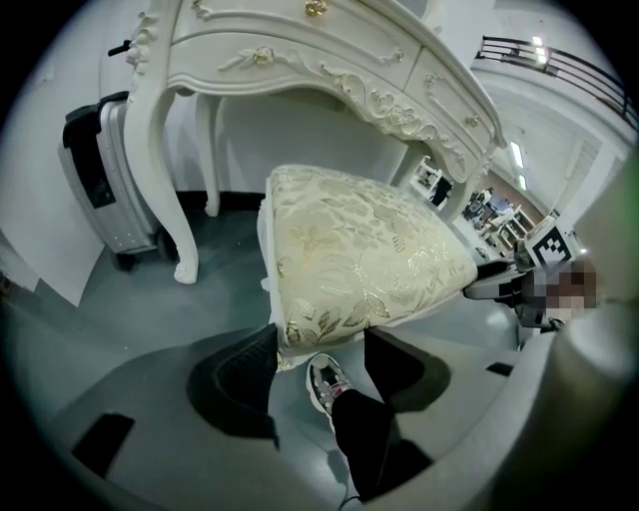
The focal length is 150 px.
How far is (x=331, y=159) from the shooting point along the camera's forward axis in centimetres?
64.6

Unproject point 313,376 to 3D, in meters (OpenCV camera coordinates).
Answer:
(-0.025, 0.332, 0.335)

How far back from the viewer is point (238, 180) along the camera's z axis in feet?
1.987

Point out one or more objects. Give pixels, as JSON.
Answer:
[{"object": "table", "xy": [301, 59]}]

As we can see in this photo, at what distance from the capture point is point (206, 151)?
0.395 m

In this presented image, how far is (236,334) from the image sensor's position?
6.2 cm

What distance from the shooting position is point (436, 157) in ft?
1.029

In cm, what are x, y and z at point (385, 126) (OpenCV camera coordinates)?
(12.2, -24.6, 22.7)

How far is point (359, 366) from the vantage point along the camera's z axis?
41.8 cm

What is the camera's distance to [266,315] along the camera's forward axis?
1.465 ft

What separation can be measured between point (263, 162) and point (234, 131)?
17.8cm

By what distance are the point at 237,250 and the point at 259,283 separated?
181 mm

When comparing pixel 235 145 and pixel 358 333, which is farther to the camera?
pixel 235 145

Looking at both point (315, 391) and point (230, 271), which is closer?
point (315, 391)

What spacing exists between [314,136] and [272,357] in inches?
28.75

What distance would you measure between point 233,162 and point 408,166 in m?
0.832

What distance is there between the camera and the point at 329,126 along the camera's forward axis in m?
0.523

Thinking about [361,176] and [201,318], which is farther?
[361,176]
